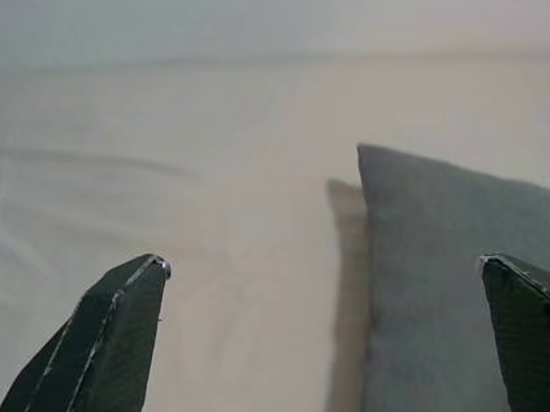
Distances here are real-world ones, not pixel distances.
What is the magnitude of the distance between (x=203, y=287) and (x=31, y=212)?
24.3 centimetres

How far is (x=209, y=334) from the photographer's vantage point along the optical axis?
488mm

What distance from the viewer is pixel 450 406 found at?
0.338m

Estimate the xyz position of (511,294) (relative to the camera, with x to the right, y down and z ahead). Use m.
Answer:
(0.044, 0.017, 0.098)

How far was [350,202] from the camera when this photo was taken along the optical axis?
615mm

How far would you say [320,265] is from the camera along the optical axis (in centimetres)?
54.6

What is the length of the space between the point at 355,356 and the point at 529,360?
0.395 metres

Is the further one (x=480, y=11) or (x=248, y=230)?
(x=480, y=11)

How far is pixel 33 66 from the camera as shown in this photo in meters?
0.850

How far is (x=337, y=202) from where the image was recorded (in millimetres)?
616

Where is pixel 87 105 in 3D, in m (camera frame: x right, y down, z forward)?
(-0.275, -0.147, 0.792)

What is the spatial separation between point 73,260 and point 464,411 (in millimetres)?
412

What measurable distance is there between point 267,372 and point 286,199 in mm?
226

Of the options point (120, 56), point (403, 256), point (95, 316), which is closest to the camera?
point (95, 316)

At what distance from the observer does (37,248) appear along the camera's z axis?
57.9 centimetres

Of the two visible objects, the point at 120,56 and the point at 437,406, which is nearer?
the point at 437,406

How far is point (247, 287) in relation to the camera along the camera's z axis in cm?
52.8

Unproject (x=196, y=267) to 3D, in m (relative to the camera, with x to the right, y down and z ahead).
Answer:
(-0.080, 0.063, 0.549)

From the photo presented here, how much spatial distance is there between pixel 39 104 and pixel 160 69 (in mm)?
189

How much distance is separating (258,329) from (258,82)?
0.455m

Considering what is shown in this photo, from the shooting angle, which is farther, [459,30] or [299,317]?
[459,30]

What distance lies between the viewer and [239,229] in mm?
588

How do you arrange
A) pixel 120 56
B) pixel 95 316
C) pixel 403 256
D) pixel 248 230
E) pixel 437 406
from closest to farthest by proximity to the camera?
1. pixel 95 316
2. pixel 437 406
3. pixel 403 256
4. pixel 248 230
5. pixel 120 56
